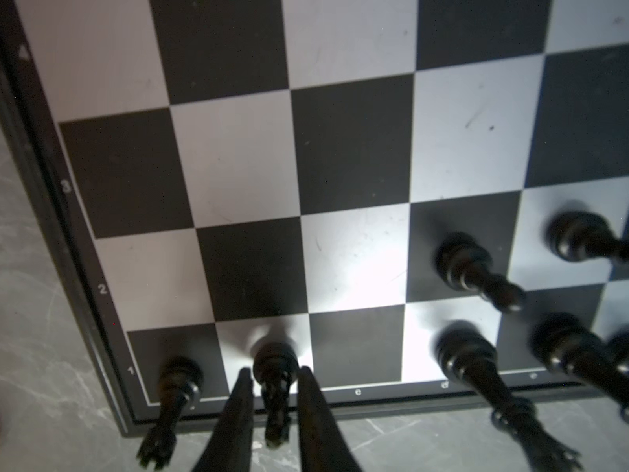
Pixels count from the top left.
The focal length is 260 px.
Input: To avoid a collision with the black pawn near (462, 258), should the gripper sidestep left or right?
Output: Left
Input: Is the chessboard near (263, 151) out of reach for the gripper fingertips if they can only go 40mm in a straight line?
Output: Yes
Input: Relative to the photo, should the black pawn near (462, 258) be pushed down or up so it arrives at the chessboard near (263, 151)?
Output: Up
